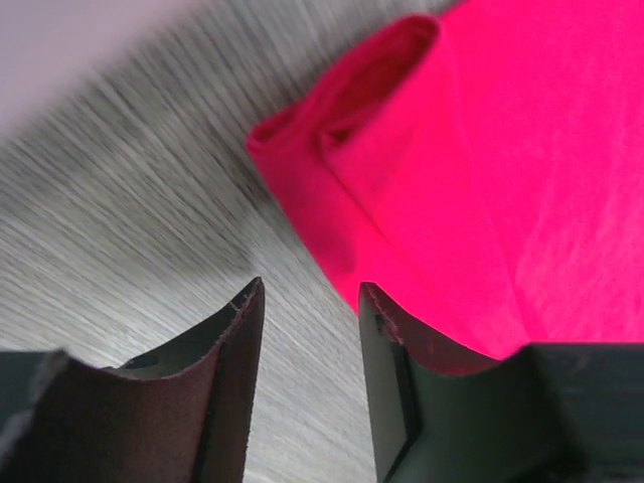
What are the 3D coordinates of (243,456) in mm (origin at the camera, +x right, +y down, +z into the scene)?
(-20, 54, 99)

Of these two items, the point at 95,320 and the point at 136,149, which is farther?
the point at 95,320

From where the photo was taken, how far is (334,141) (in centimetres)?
14.1

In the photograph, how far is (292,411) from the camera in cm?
21.3

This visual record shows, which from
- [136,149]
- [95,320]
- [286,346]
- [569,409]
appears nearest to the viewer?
[569,409]

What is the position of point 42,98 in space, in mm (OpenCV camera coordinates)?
(-73, -38, 102)

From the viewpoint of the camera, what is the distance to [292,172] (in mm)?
141

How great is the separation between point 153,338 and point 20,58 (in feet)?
0.331

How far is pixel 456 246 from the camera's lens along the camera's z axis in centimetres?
19.4

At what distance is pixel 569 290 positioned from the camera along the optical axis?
26.7 cm

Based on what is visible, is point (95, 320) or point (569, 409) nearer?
point (569, 409)

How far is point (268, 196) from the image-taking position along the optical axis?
143mm

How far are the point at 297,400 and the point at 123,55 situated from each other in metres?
0.175

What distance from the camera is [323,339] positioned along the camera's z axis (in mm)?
194

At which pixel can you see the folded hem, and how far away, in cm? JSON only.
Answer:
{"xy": [403, 151], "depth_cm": 15.4}

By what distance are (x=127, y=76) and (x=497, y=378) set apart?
0.115m

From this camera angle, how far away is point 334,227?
0.524 ft

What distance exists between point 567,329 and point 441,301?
0.152 meters
